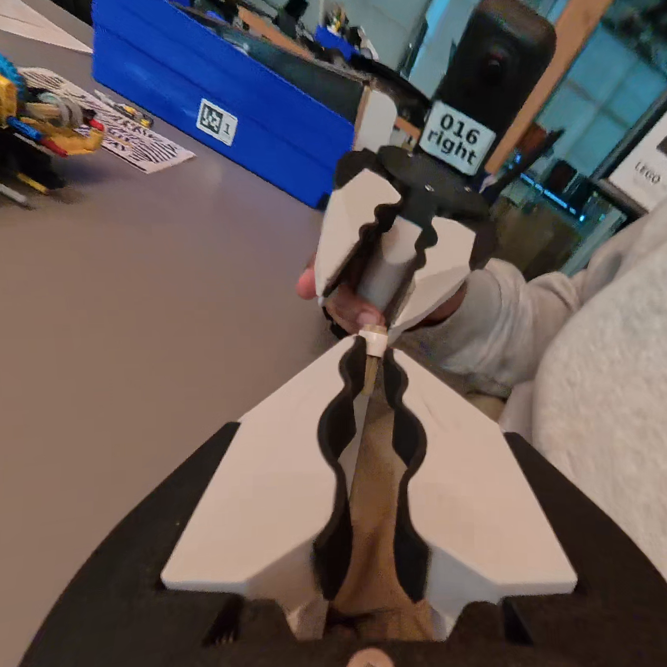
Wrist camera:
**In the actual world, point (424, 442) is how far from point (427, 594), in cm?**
Roughly 2.9 cm.

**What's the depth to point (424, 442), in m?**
Close to 0.087 m.

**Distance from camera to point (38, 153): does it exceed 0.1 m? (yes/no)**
yes

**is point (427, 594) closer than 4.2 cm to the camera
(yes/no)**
no

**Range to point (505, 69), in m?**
Estimated at 0.224 m.

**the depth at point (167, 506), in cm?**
Roughly 7.6 cm.

